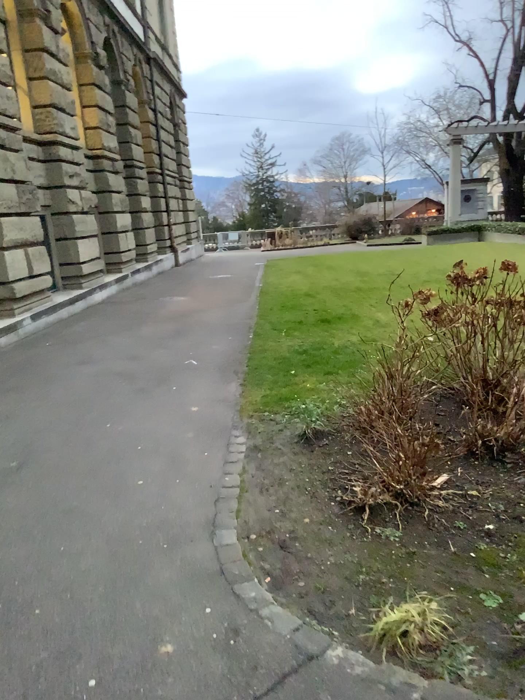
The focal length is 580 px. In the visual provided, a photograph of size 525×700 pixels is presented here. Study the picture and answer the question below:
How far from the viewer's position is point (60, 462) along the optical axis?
3928 millimetres

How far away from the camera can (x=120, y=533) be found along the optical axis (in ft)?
9.78

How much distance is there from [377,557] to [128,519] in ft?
4.38

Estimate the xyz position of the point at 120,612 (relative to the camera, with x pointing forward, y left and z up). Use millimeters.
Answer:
(2365, 573, -1098)

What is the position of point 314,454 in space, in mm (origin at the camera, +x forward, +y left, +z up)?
(3775, -345, -724)

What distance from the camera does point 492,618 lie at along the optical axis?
2.17 meters

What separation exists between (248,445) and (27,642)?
6.69 feet

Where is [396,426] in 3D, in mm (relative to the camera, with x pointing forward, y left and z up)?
(3328, -773, -482)

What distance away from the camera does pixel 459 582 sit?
93.7 inches

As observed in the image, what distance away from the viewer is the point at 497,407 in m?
3.70

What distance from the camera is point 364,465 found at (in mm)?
3375

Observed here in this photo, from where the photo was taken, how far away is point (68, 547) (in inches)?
114

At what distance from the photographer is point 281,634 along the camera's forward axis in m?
2.18

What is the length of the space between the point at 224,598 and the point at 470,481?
153 cm

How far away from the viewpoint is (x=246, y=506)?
3199mm

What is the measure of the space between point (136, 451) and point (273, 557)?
5.44ft

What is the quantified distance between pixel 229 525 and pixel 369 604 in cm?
92
